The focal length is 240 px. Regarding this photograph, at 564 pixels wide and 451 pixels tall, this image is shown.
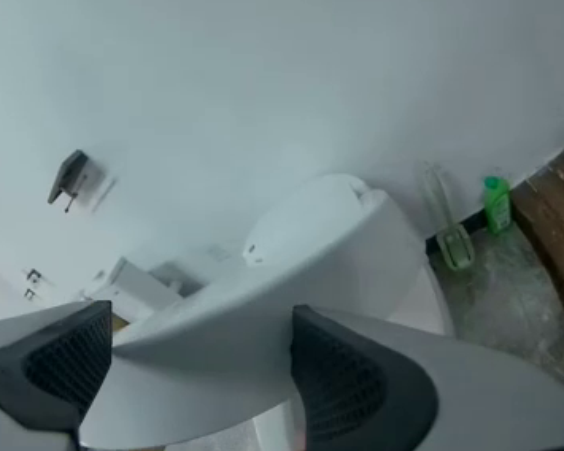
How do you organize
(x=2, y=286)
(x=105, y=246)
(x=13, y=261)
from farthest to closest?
(x=2, y=286) → (x=13, y=261) → (x=105, y=246)

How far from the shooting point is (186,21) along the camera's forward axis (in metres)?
0.373

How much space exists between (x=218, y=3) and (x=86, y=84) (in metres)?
0.440

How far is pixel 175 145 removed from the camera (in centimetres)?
59.1

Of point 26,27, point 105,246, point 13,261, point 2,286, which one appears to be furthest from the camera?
point 2,286

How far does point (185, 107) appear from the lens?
514mm

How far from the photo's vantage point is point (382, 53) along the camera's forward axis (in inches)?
17.01

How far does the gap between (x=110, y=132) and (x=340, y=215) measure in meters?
0.673

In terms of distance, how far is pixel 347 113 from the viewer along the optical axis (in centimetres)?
52.9

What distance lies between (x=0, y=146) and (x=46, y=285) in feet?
5.730

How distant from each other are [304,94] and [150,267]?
102.2cm

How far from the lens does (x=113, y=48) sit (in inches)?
15.30

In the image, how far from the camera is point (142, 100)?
1.620ft

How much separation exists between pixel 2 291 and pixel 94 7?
4.593 meters

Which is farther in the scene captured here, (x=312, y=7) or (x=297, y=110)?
(x=297, y=110)

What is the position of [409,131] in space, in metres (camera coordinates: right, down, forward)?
(0.314, -0.211, 0.552)

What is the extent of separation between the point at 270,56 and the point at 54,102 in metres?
0.688

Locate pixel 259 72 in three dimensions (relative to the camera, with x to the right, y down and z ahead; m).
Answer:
(-0.032, -0.332, 0.464)

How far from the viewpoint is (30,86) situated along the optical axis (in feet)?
1.339

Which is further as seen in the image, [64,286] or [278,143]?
[64,286]

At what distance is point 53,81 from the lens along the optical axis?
417 mm

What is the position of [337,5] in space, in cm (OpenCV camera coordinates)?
(14.0, -41.1, 36.8)

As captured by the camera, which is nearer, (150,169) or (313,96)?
(313,96)
